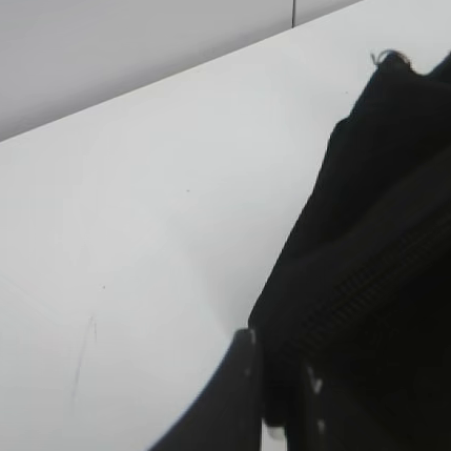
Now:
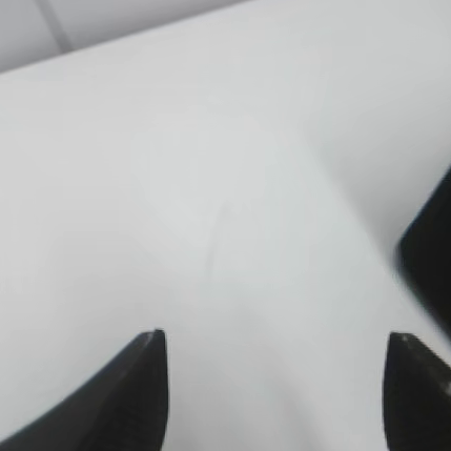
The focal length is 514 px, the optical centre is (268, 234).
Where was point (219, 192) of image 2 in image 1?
[73, 287]
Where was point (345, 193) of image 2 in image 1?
[200, 269]
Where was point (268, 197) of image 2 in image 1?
[125, 283]
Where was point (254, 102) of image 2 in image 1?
[104, 192]
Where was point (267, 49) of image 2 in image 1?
[112, 140]
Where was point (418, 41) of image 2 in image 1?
[253, 120]
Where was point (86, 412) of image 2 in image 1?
on the gripper
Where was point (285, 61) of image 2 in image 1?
[131, 149]
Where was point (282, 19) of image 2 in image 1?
[125, 110]
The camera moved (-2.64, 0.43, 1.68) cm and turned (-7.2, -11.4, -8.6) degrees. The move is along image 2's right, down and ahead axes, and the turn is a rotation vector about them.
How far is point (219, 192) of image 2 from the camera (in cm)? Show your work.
Match in image 1: (73, 287)
Lens distortion: small
Corrected for the turn = (73, 287) rotated by (7.2, 11.4, 8.6) degrees = (183, 200)
Disparity in x = 183 - 219 = -36 px
Pixels from centre = 183 - 268 = -85 px
Depth = (focal length · move right - pixels from centre · move ahead) / disparity = (514 · (-2.64) - (-85) · 1.68) / (-36) = (-1356.96 - (-142.8)) / (-36) = -1214.16 / (-36) = 33.7 cm
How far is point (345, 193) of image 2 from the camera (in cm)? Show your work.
Match in image 1: (200, 269)
Lens distortion: small
Corrected for the turn = (200, 269) rotated by (7.2, 11.4, 8.6) degrees = (303, 202)
Disparity in x = 303 - 345 = -42 px
Pixels from centre = 303 - 268 = 35 px
Depth = (focal length · move right - pixels from centre · move ahead) / disparity = (514 · (-2.64) - 35 · 1.68) / (-42) = (-1356.96 - 58.8) / (-42) = -1415.76 / (-42) = 33.7 cm
